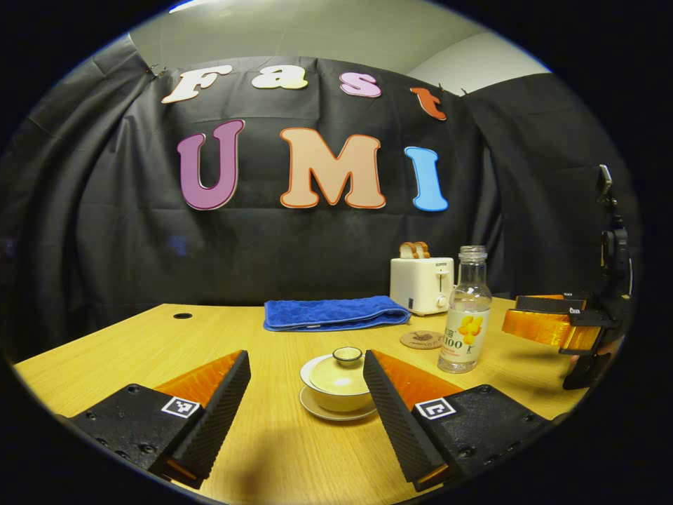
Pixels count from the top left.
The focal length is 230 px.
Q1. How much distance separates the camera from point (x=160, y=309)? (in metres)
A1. 0.485

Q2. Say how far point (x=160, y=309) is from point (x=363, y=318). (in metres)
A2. 0.569

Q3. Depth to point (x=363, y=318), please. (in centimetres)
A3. 46.7

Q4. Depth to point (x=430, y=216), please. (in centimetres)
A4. 74.4

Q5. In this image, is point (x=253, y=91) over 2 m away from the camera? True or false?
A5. false

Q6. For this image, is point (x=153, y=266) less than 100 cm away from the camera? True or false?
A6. true

